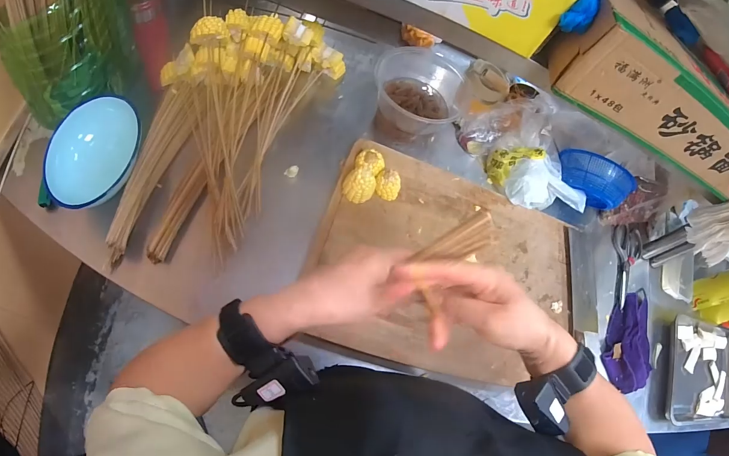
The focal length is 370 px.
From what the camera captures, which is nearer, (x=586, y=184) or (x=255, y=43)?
(x=255, y=43)

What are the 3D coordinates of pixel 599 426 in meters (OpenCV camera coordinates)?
(0.211, 0.197, 0.264)

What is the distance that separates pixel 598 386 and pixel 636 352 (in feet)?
1.554

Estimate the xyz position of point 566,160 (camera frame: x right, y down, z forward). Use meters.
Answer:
(0.414, -0.140, 0.676)

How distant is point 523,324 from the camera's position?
10.91 inches

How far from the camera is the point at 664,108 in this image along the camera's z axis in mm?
332

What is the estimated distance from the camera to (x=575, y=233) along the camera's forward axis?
0.670 m

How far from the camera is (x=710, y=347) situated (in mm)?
678

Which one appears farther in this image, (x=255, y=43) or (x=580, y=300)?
(x=580, y=300)

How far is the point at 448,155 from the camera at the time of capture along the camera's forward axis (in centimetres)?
69.0

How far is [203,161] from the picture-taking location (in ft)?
1.736

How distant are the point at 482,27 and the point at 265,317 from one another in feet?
1.309

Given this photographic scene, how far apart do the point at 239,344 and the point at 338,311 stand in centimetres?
8.8

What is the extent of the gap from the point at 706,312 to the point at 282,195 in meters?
1.120

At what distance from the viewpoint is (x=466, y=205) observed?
2.029 ft

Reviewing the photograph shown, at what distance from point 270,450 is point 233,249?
0.358 metres

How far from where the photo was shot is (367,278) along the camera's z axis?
0.310 metres

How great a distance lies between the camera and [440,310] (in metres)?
0.305

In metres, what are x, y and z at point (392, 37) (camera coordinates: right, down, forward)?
(0.048, -0.446, 0.791)

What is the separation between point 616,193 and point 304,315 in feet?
2.105
